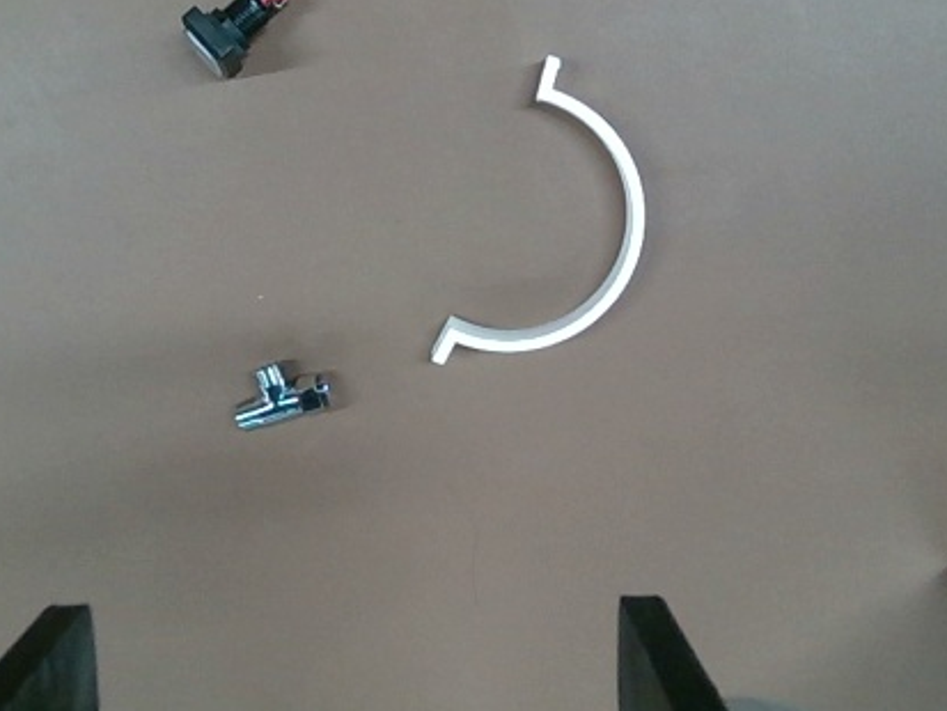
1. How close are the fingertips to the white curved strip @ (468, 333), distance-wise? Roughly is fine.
Distance is 38 cm.
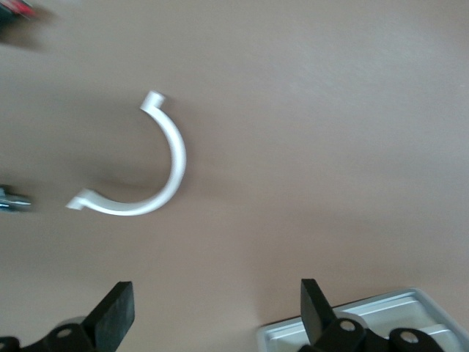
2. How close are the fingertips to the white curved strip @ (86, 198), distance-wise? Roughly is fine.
Distance is 29 cm.
